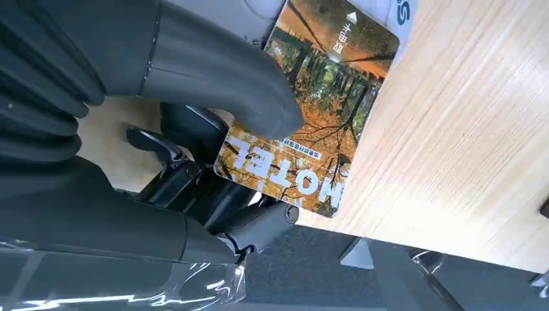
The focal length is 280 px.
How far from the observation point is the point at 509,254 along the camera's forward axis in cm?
35.9

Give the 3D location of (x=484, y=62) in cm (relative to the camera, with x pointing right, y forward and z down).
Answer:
(14.3, 18.9, -6.5)

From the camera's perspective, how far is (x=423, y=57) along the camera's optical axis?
17.2cm

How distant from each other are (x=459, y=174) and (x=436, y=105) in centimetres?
8.8

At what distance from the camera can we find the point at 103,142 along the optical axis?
0.153 metres

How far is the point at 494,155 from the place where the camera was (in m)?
0.249

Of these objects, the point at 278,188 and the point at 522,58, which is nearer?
the point at 278,188

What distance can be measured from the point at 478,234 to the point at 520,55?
205 millimetres

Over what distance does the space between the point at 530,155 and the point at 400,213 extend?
0.146 metres

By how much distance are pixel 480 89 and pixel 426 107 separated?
0.152 ft

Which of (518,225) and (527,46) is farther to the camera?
(518,225)

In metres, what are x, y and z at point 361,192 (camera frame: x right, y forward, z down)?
(0.067, 0.216, 0.027)

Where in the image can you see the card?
(311, 123)

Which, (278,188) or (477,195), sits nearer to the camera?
(278,188)

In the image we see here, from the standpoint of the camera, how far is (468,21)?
0.553ft

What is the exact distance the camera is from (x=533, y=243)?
1.189ft

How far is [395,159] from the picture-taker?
0.688 feet

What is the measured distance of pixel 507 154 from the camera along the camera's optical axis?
0.833 feet
